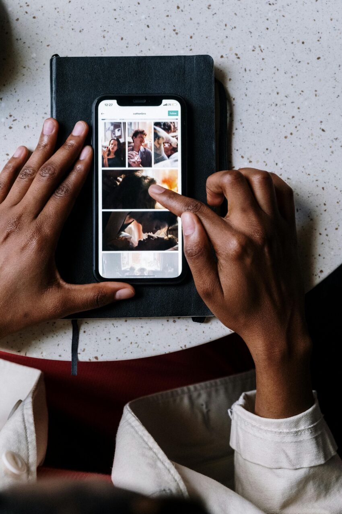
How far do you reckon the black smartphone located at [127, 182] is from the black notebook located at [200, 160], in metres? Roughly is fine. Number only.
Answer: 0.06
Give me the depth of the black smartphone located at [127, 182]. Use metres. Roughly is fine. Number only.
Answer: 0.40
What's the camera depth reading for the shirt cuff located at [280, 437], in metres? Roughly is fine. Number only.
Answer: 0.38
